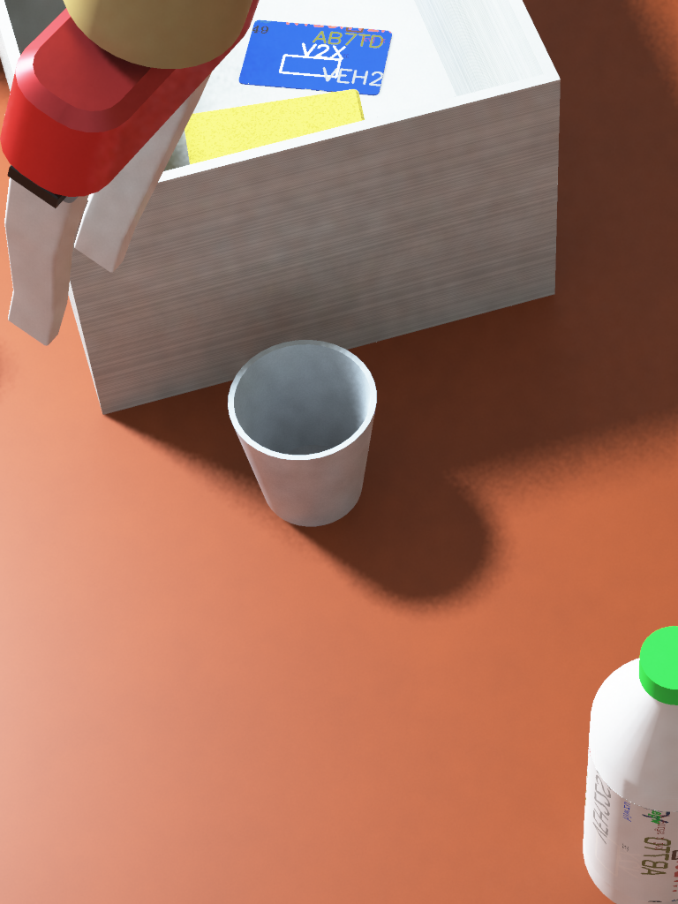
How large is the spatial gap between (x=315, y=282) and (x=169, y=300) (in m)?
0.08

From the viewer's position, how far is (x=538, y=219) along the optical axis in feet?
4.05

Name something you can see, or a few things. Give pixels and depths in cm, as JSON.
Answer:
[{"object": "card", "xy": [315, 57], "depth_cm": 140.1}]

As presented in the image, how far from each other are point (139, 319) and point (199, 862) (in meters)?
0.29

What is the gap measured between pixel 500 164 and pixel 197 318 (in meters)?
0.18

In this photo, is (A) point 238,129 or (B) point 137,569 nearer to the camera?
(B) point 137,569

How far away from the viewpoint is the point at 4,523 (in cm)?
122.4

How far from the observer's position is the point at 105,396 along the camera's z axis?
1.25 m

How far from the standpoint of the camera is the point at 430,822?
1109 mm

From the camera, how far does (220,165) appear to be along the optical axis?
1132mm

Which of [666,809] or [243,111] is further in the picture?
[243,111]

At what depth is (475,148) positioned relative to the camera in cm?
117.4

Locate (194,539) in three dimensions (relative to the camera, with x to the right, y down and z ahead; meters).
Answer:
(-0.076, 0.046, 1.211)

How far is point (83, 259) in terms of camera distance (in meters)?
1.16

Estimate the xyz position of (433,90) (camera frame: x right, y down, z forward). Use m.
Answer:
(0.057, -0.216, 1.381)

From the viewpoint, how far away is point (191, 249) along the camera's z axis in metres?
1.17

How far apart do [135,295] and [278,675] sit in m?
0.21

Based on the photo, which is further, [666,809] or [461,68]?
[461,68]
